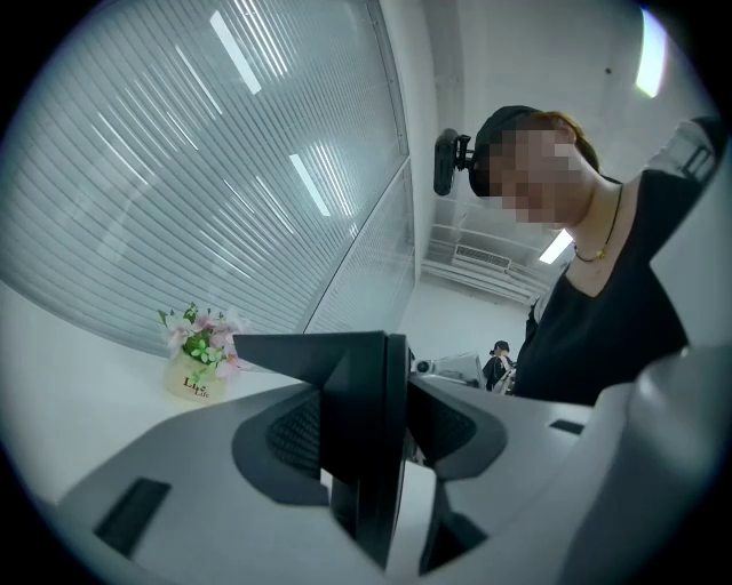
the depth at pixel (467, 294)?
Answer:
2.801 m.
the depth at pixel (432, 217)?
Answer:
2.465 m.
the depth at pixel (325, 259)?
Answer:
0.698 m.
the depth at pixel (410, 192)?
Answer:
1.309 m.
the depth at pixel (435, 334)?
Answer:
2.570 m.
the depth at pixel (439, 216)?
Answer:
2.456 m.
